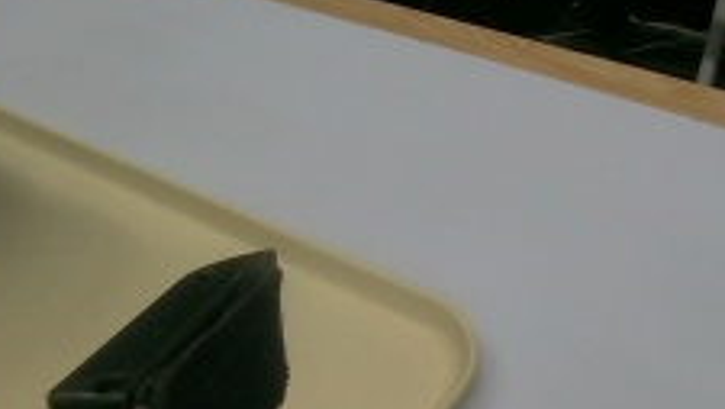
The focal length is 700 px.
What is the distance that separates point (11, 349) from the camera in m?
0.28

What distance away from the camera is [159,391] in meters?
0.07

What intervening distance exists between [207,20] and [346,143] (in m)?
0.21

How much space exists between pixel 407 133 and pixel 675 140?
15.6cm

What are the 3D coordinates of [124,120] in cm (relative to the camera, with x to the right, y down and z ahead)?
(-13.2, -4.6, 43.0)

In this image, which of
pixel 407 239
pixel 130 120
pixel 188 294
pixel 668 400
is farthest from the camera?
pixel 130 120

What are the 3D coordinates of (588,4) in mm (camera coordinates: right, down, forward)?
(568, -504, 1735)

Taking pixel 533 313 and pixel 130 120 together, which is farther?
pixel 130 120

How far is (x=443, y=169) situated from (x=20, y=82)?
273 mm

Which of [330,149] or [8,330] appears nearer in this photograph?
[8,330]

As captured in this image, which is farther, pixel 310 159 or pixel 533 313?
pixel 310 159

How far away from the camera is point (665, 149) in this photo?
383 millimetres

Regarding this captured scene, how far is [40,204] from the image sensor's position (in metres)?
0.36

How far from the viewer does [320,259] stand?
30.4cm

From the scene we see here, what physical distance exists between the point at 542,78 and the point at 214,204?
23.9 cm

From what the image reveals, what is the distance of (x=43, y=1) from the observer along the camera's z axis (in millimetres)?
590

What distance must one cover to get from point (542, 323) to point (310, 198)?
13.7cm

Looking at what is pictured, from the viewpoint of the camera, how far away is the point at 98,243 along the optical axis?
33.2 centimetres

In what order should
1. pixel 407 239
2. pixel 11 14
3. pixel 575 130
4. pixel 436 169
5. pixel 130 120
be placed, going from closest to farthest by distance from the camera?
1. pixel 407 239
2. pixel 436 169
3. pixel 575 130
4. pixel 130 120
5. pixel 11 14

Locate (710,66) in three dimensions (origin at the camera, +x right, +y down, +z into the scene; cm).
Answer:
(83.3, -33.7, 159.7)

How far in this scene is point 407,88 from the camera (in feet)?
1.48

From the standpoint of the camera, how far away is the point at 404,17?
60.8 centimetres

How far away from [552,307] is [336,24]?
0.33m
